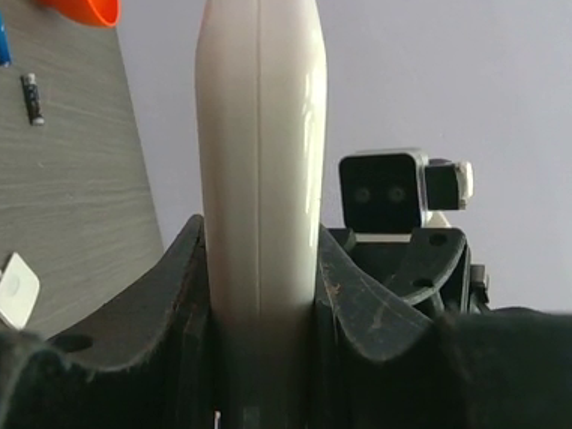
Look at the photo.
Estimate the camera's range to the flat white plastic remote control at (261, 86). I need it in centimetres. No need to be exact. 7 cm
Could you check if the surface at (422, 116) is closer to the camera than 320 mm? Nope
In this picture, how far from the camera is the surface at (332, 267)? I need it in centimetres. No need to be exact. 12 cm
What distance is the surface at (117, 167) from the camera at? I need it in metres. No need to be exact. 0.64 m
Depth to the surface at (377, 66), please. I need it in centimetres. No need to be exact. 76 cm
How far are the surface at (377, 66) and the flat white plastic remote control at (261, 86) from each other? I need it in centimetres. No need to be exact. 72 cm
